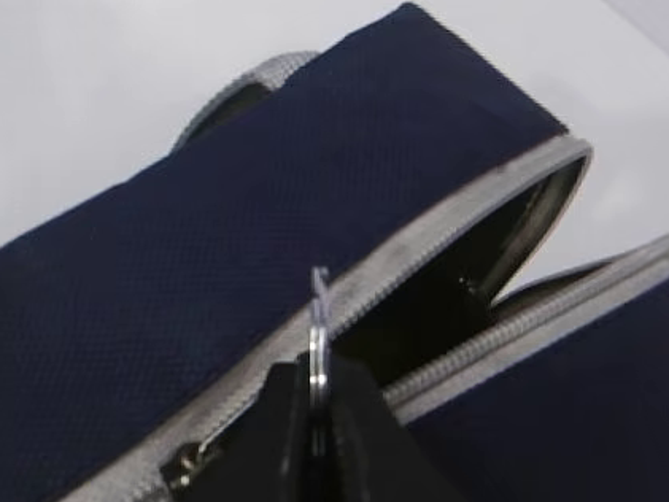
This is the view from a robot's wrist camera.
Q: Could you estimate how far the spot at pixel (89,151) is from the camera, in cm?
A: About 42.5 cm.
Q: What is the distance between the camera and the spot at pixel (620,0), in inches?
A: About 19.9 in from the camera.
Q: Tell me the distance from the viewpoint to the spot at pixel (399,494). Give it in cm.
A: Maybe 8.1 cm.
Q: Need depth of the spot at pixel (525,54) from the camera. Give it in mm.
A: Around 486 mm.
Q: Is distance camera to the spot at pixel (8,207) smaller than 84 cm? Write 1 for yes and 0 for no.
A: 1
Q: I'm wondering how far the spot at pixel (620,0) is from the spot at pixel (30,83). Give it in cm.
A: Around 36.6 cm, point to point.
